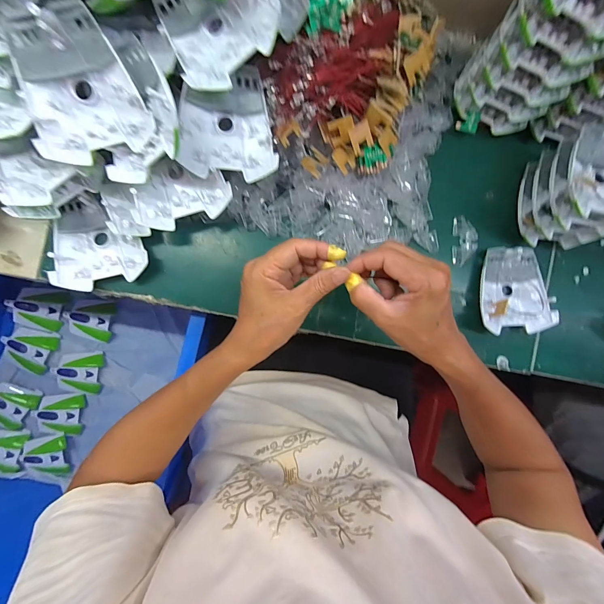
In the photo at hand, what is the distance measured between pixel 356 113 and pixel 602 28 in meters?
0.238

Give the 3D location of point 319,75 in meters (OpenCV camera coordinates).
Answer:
(0.017, -0.218, 0.306)

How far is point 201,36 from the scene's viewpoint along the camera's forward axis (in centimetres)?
30.1

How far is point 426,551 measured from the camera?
0.800 ft

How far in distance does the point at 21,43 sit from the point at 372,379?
105.3 cm

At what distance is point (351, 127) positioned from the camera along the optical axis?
1.058 ft

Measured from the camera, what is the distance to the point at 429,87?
15.73 inches

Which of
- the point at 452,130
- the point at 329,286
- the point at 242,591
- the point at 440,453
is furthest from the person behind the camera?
the point at 440,453

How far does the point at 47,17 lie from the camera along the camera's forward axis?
0.822ft

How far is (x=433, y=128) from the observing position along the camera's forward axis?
15.76 inches

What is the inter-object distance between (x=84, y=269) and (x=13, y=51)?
0.196 metres

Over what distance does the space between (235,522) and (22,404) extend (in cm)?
71.5

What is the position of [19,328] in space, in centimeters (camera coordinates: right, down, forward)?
(-61.0, 5.7, 68.5)

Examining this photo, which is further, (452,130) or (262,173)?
(452,130)

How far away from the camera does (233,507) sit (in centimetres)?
26.1

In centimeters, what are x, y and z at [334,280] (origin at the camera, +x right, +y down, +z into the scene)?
(2.8, -1.8, 27.5)

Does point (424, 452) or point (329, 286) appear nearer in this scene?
point (329, 286)

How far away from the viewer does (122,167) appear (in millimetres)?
316

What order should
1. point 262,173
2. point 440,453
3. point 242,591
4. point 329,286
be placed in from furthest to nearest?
1. point 440,453
2. point 262,173
3. point 329,286
4. point 242,591

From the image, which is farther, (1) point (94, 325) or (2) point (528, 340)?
(1) point (94, 325)

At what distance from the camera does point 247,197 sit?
0.378 m

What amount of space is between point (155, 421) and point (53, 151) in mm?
266

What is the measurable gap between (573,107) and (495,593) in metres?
0.489
